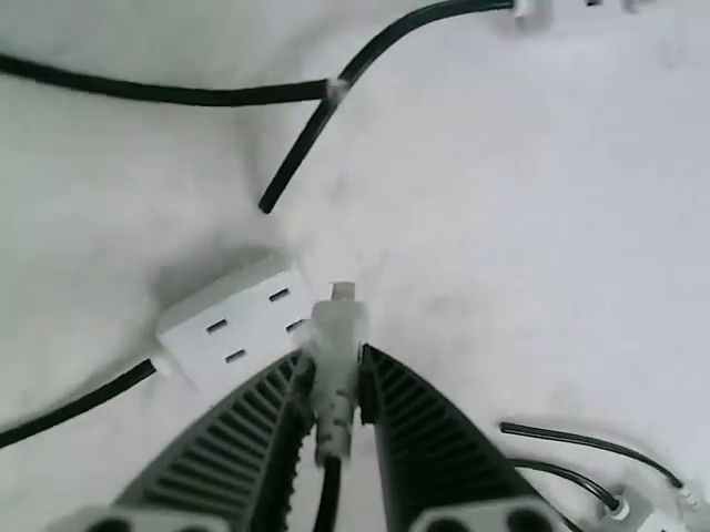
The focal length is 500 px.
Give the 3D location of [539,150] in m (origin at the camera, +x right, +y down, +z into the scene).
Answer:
(0.072, -0.040, 0.186)

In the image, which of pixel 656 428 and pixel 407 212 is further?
pixel 656 428

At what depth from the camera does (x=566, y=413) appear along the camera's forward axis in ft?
0.76

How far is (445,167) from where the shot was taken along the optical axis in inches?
7.00

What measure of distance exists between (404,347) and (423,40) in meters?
0.11

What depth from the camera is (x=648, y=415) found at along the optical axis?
0.814ft

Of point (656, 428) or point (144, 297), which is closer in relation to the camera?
point (144, 297)

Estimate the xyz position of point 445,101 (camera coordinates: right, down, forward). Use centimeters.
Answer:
(3.4, -5.3, 17.1)

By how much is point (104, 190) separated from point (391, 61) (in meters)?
0.10

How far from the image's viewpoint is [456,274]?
7.57 inches

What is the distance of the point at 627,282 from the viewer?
8.56 inches

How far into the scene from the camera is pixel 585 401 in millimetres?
233

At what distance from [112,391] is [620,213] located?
201 millimetres

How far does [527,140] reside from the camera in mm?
183

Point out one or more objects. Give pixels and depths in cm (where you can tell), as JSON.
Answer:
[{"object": "two-prong plug", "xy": [336, 321]}, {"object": "white outlet block", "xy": [227, 328]}, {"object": "tabletop", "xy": [533, 222], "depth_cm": 19.5}]

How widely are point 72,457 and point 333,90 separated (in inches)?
5.91

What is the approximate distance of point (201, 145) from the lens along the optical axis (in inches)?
6.07

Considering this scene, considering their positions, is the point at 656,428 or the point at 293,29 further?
the point at 656,428
